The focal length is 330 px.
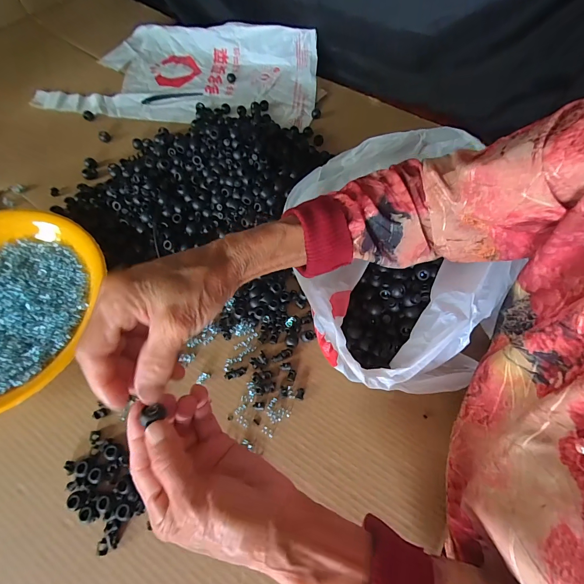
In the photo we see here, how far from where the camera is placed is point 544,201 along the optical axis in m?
0.223

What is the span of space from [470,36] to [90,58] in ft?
2.146

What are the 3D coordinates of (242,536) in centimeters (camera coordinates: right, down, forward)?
(-2.9, 14.3, 19.1)

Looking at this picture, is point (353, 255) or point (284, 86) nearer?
point (353, 255)

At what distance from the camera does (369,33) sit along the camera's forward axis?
54.0 centimetres

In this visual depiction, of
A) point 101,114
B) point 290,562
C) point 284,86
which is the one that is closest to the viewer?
point 290,562

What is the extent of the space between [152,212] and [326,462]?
35.8 cm

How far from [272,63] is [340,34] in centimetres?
13.1

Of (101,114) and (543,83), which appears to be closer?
(543,83)

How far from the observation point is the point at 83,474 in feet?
1.002

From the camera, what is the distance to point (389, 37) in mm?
520

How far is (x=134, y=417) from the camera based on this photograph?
21.1cm

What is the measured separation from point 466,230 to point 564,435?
0.168 metres

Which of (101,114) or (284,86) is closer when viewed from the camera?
(101,114)

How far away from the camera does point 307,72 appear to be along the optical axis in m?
0.597

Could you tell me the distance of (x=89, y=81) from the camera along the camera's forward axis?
2.027 feet

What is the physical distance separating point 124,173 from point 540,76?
58.4cm

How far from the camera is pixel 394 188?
0.286 m

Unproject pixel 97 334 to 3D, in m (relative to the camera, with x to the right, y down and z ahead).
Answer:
(-0.112, 0.024, 0.188)

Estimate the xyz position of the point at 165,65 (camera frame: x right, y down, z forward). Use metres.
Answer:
(-0.235, -0.420, 0.607)

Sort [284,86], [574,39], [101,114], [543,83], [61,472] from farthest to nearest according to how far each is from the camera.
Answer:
1. [284,86]
2. [101,114]
3. [543,83]
4. [574,39]
5. [61,472]

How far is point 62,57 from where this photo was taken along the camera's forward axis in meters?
0.625

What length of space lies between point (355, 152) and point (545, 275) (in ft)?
0.841
